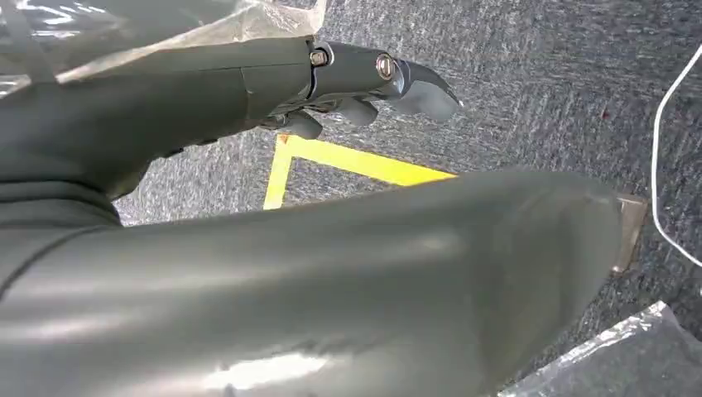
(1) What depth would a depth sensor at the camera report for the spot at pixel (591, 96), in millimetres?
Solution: 504 millimeters
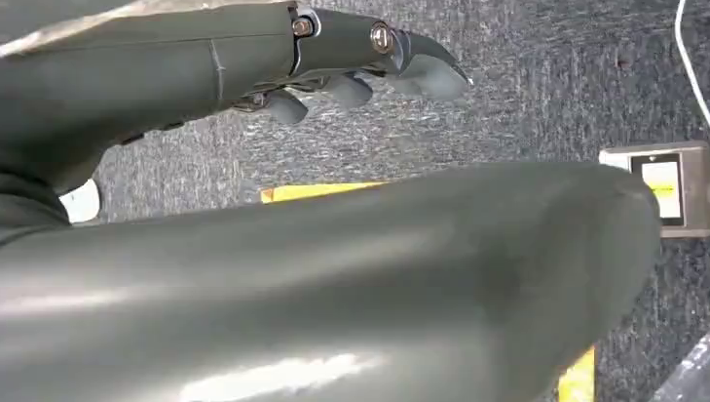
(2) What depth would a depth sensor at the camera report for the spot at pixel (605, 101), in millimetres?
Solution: 517 millimeters
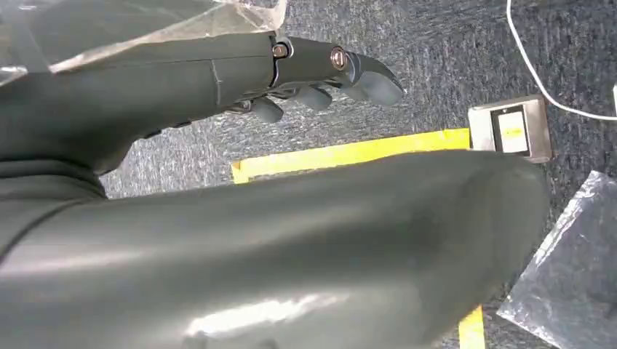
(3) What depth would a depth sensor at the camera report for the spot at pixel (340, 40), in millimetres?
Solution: 625 millimeters
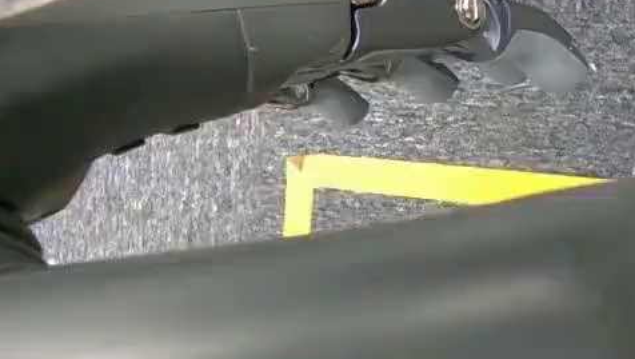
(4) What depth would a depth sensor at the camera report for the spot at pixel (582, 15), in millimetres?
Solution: 553 millimeters
